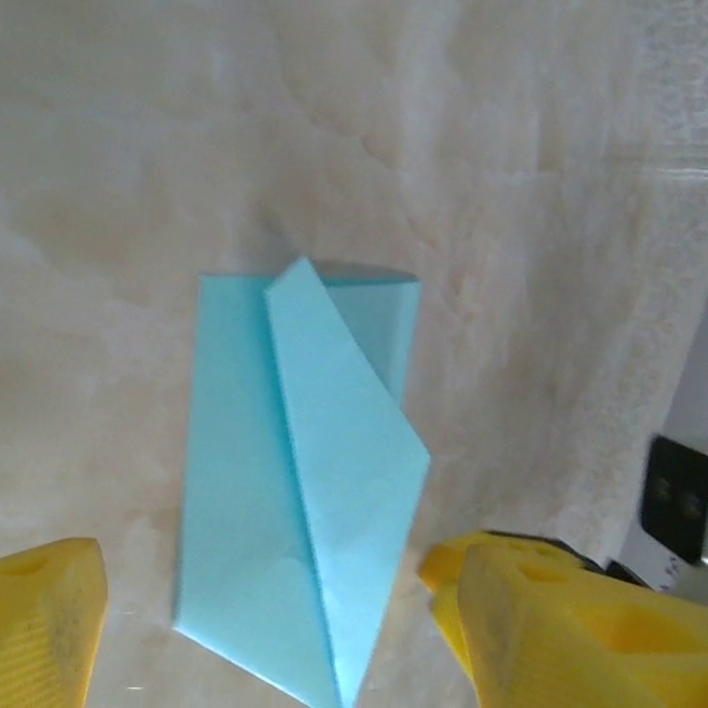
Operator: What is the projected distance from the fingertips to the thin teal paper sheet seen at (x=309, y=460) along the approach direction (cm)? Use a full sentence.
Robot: Measured along the approach axis, the fingertips are short of the thin teal paper sheet seen at (x=309, y=460) by 7.1 cm.
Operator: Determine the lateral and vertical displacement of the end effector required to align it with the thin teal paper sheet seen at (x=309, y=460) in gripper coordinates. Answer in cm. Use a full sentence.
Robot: To line the gripper up with the thin teal paper sheet seen at (x=309, y=460) in its own frame, it should move 0.8 cm to the right and 3.0 cm down.
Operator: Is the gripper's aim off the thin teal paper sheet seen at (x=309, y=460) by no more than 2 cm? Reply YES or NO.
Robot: NO.
